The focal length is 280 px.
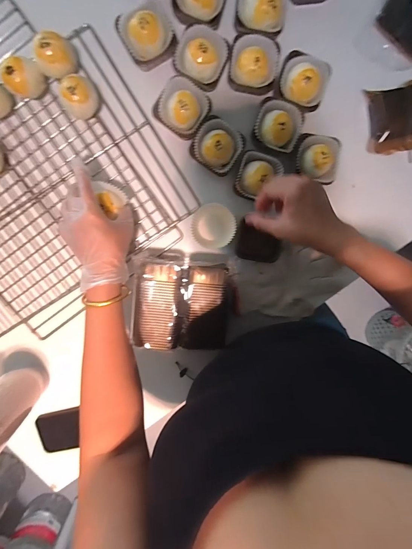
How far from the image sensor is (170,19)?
0.414m

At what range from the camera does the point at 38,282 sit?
0.474 meters

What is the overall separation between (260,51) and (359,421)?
0.559 meters

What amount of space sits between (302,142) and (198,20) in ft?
0.771

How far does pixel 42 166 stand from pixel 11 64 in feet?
0.430

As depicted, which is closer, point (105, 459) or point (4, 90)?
point (105, 459)

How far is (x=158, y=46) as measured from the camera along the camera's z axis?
40.9 centimetres

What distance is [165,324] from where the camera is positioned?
43.3 cm

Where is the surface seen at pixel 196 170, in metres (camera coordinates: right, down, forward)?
(-0.017, -0.177, 0.473)

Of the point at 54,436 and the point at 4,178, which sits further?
the point at 54,436

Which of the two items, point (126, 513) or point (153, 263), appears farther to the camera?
point (153, 263)

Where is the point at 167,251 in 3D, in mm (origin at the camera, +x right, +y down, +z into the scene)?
(-68, -40, 489)

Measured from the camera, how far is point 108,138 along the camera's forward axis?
0.453m

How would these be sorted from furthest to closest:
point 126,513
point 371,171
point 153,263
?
point 371,171 > point 153,263 > point 126,513

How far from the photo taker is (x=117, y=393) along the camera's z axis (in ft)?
1.130

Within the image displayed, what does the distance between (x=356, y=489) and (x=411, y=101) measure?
537 mm

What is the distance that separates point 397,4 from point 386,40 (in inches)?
1.79

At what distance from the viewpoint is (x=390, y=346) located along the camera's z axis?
1.193 m

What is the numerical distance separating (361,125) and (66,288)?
592 millimetres

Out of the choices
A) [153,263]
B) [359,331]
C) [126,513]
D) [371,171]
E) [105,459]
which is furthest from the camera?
[359,331]

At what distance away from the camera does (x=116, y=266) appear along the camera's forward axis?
0.382 metres

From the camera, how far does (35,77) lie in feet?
1.307

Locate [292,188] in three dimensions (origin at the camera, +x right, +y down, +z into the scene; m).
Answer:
(0.103, -0.101, 0.329)
